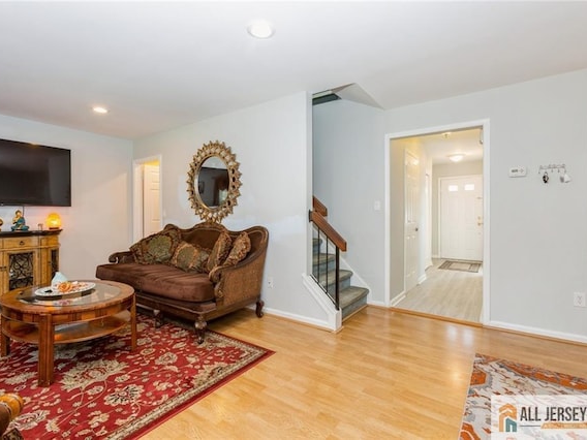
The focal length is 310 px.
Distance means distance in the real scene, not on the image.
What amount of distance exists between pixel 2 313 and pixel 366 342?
289 centimetres

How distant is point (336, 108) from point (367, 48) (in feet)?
5.87

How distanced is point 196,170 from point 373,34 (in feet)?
9.54

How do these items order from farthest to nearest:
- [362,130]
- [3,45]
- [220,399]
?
1. [362,130]
2. [3,45]
3. [220,399]

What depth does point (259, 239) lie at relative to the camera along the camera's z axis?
11.1 ft

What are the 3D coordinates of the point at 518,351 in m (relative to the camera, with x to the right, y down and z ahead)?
(1.87, 1.09, 2.55)

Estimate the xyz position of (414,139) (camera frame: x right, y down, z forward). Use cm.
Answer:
(185, -122, 468)

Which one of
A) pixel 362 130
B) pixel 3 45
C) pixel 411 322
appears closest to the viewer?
pixel 3 45

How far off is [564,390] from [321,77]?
2.97 metres

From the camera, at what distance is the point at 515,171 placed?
2.97 metres

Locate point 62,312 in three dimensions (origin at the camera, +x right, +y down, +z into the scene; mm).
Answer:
(-1586, 634, 2094)

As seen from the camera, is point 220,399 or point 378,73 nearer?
point 220,399

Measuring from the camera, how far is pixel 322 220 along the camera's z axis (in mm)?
3202

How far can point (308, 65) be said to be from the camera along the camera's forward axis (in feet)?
8.51

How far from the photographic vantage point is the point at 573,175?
274cm

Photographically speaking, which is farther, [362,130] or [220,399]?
[362,130]

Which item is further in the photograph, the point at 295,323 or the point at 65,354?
the point at 295,323

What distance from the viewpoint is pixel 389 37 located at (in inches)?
85.1

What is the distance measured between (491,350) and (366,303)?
4.86 feet

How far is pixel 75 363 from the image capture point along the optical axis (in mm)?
2316

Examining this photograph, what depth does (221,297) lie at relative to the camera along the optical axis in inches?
114

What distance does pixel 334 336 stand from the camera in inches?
114

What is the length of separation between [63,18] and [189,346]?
8.38 feet
